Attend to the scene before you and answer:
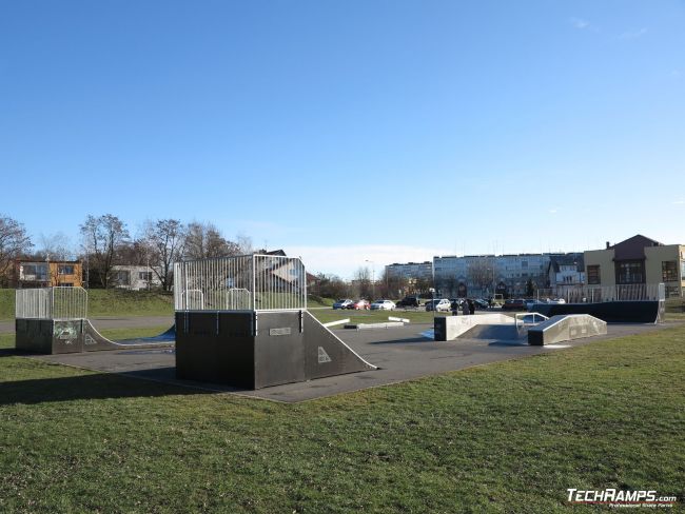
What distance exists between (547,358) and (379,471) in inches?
472

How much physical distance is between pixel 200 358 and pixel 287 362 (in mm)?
2149

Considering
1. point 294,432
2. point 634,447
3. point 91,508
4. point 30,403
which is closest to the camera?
point 91,508

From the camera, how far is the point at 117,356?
61.2 ft

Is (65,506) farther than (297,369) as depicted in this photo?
No

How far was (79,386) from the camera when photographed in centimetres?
1192

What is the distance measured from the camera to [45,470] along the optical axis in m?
5.91

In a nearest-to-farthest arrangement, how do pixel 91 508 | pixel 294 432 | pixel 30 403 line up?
pixel 91 508
pixel 294 432
pixel 30 403

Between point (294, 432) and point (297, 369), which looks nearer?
point (294, 432)

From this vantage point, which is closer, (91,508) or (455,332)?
(91,508)

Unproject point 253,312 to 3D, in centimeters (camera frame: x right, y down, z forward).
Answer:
(-184, 114, 1138)

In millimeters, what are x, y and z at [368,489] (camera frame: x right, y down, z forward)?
(243, 2191, 5195)

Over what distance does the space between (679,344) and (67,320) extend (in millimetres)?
21687

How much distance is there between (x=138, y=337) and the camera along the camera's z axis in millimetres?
26734

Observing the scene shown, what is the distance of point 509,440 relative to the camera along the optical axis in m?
6.84

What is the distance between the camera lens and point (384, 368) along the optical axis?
14.7 metres

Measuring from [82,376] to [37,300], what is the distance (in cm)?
954

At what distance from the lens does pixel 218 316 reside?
12.3 meters

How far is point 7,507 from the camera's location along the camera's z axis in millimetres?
4863

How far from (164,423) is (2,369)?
999 cm

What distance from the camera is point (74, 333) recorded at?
66.8ft

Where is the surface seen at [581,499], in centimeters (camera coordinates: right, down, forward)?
(213, 216, 491)

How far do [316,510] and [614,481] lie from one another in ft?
9.58
